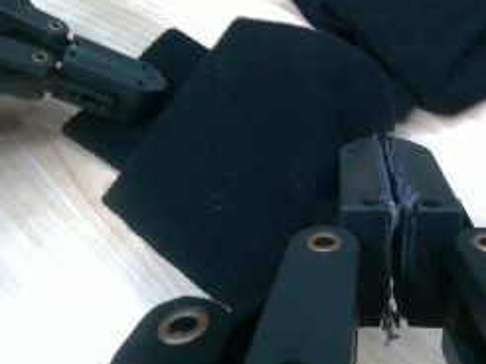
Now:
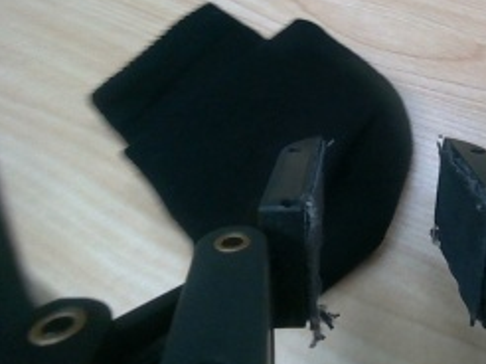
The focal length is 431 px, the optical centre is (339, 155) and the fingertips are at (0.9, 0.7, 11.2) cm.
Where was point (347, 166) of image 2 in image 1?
[482, 35]
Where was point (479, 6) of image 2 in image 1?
out of view
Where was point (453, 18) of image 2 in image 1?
out of view
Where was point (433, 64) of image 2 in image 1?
out of view
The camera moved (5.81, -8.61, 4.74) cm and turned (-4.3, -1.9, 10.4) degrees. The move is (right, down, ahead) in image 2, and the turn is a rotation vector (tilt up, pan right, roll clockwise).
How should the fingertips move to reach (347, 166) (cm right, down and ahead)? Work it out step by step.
In image 1: (482, 35)
Lens distortion: small
Without the rotation = (482, 35) rotated by (4.3, 1.9, -10.4) degrees = (474, -28)
Shift in y = -28 - 166 = -194 px
Pixels from centre = -28 - 155 = -183 px
Depth = (focal length * move down - pixels from centre * move ahead) / shift = (431 * (-8.61) - (-183) * 4.74) / (-194) = (-3710.91 - (-867.42)) / (-194) = -2843.49 / (-194) = 14.7 cm
Right of the camera = (x - centre x) * depth / focal length = (347 - 339) * 14.7 / 431 = 0.3 cm
Down from the camera = (y - centre y) * depth / focal length = (166 - 155) * 14.7 / 431 = 0.4 cm
From the fingertips = (right, down, depth) - fingertips = (0.3, 0.4, 14.7) - (0.9, 0.7, 11.2) = (-0.6, -0.3, 3.5) cm
Would the fingertips close on that exact spot? no
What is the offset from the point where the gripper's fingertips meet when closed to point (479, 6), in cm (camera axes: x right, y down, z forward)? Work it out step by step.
In image 1: out of view, so can't triangulate
Estimated depth ~ 18.0 cm
Right of the camera = (x - centre x) * depth / focal length = (479 - 339) * 18.0 / 431 = 5.8 cm
Down from the camera = (y - centre y) * depth / focal length = (6 - 155) * 18.0 / 431 = -6.2 cm
From the fingertips = (right, down, depth) - fingertips = (5.8, -6.2, 18.0) - (0.9, 0.7, 11.2) = (4.9, -6.9, 6.8) cm
Would the fingertips close on that exact spot? no
